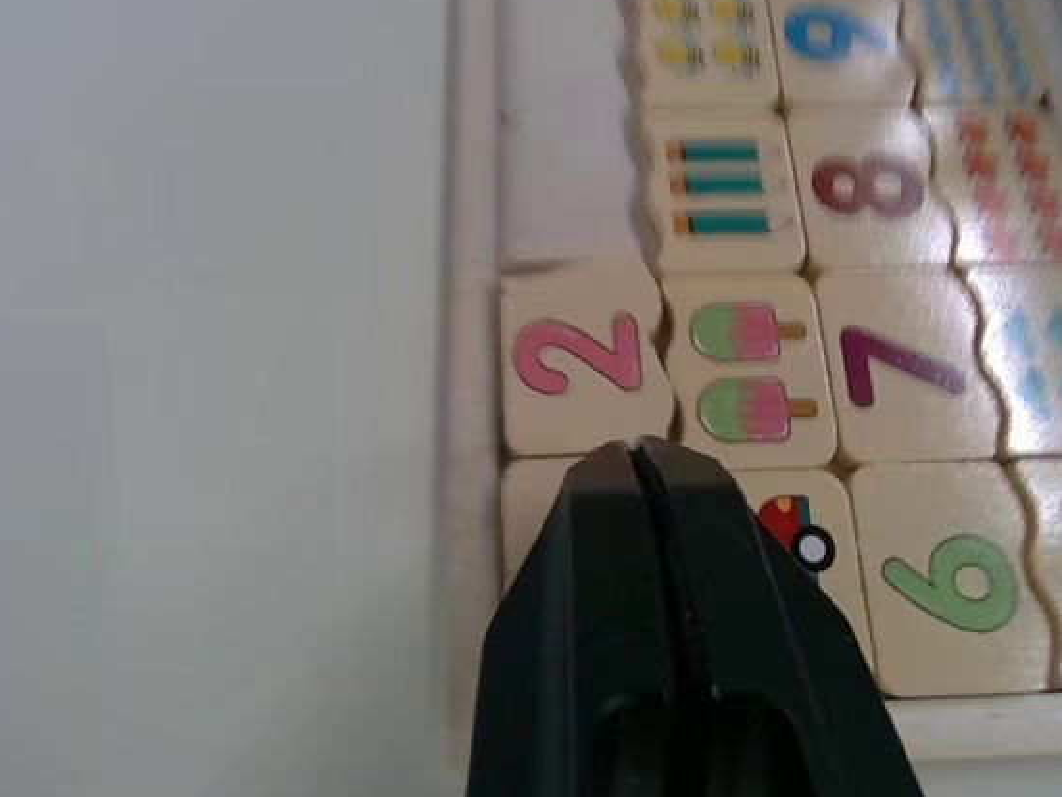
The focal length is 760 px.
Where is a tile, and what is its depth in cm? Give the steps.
Pixel: (957, 617)
Endpoints: (935, 464), (969, 693)
Size in the image = sqrt((969 - 935)**2 + (693 - 464)**2) = 232 px
Physical size ~ 3.5 cm
Distance = focal length * physical size / size in the image = 760 * 3.5 / 232 = 11.5 cm
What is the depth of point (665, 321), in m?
0.132
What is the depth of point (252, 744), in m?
0.108
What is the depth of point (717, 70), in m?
0.152
